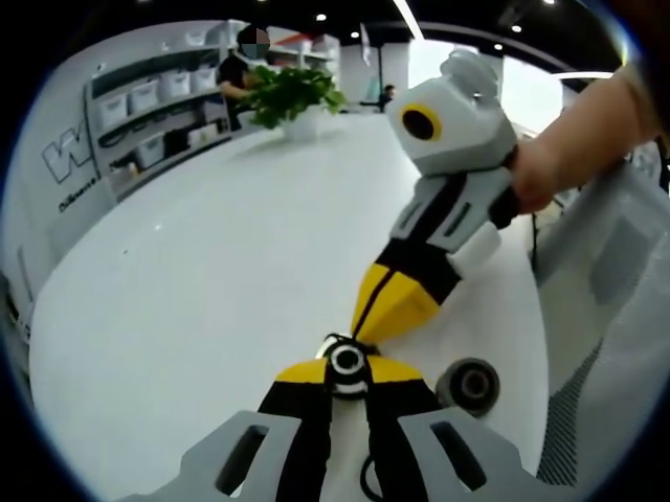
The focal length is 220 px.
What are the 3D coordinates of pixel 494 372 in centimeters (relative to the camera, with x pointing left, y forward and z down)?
(-9.6, 10.2, 7.3)

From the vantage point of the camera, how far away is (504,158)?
97 mm

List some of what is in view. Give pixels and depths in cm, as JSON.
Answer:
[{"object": "wheel", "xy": [345, 361], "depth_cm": 12.0}]

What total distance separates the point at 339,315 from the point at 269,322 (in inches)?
2.21

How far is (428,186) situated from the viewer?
152 millimetres

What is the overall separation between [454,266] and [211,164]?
778 mm

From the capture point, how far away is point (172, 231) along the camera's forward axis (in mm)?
290

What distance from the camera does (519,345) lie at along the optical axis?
0.128 metres

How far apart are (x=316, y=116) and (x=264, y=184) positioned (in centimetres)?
42.4

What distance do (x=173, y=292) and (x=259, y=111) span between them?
0.666 m

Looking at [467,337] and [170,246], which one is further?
[170,246]

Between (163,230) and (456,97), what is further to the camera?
(163,230)

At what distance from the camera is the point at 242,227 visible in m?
0.276

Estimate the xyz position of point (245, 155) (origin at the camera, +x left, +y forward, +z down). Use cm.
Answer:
(31.7, 62.2, -33.4)

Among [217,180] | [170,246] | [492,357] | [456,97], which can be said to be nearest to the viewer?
[456,97]

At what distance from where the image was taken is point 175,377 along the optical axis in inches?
4.76

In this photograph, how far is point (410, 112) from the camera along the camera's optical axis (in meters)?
0.110

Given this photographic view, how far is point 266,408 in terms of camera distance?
2.52 inches
